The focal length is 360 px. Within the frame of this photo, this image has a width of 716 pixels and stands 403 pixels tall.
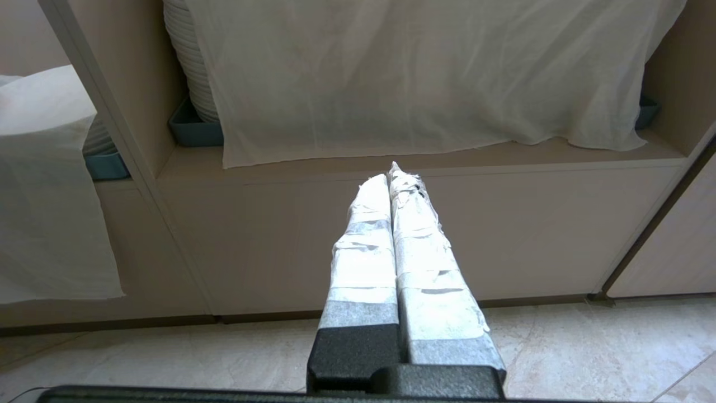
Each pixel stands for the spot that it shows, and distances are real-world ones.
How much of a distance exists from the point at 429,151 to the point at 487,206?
0.135m

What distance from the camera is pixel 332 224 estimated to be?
592mm

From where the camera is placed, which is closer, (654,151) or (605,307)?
(654,151)

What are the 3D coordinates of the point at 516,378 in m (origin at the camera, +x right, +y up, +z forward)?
(0.307, -0.335, 0.686)

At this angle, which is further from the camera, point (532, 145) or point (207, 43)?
point (532, 145)

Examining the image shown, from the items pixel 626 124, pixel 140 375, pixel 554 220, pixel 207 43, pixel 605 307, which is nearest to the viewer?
pixel 207 43

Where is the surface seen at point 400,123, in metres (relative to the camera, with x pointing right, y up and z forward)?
(0.066, 0.127, 0.556)

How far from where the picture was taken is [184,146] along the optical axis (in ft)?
1.907

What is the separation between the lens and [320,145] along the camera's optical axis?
56.0 centimetres

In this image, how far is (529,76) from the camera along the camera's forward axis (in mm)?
535

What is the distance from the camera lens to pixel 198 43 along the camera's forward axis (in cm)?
49.5

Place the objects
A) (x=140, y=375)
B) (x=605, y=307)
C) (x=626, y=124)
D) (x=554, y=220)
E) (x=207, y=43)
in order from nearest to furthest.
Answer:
1. (x=207, y=43)
2. (x=626, y=124)
3. (x=554, y=220)
4. (x=140, y=375)
5. (x=605, y=307)

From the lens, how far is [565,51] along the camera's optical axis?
1.685 feet

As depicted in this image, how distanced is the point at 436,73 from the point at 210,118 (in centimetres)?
36.0

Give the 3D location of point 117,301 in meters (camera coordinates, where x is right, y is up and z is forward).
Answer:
(-0.478, -0.192, 0.706)

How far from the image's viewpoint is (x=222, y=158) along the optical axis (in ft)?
1.828

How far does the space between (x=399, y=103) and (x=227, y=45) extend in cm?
25.6

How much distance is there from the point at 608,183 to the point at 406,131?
337 millimetres

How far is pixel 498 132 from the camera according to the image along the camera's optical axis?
0.566m

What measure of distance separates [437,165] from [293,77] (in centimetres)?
24.9

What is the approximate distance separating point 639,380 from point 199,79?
0.955 metres

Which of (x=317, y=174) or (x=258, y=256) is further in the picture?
(x=258, y=256)

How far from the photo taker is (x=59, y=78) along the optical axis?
600mm
